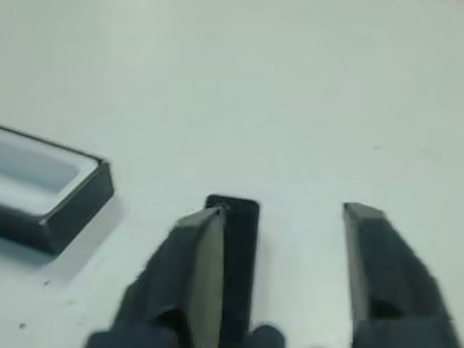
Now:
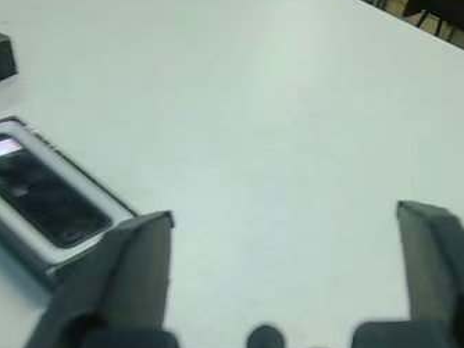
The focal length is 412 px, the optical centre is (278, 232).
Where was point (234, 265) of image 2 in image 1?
[202, 184]
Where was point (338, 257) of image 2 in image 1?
[287, 154]
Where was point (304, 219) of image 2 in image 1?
[246, 132]
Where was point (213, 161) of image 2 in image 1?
[139, 103]
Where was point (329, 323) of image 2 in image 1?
[302, 205]
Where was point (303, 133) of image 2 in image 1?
[212, 61]
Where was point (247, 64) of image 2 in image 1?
[129, 10]
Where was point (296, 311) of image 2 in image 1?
[271, 203]
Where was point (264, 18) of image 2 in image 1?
out of view
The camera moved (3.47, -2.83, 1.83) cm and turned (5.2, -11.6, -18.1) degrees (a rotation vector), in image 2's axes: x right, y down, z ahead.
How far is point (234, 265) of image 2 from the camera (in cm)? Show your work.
In image 1: (202, 184)
Lens distortion: small
Corrected for the turn = (202, 184) rotated by (-5.2, 11.6, 18.1) degrees = (298, 214)
Parallax in x = 298 − 234 = 64 px
Pixels from centre = 298 − 278 = 20 px
Depth = (focal length × move right − pixels from centre × move ahead) ÷ parallax = (412 × 3.47 − 20 × 1.83) ÷ 64 = (1429.64 − 36.6) ÷ 64 = 1393.04 ÷ 64 = 21.8 cm
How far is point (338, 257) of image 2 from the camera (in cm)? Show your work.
In image 1: (287, 154)
Lens distortion: small
Corrected for the turn = (287, 154) rotated by (-5.2, 11.6, 18.1) degrees = (389, 210)
Parallax in x = 389 − 338 = 51 px
Pixels from centre = 389 − 278 = 111 px
Depth = (focal length × move right − pixels from centre × move ahead) ÷ parallax = (412 × 3.47 − 111 × 1.83) ÷ 51 = (1429.64 − 203.13) ÷ 51 = 1226.51 ÷ 51 = 24.0 cm
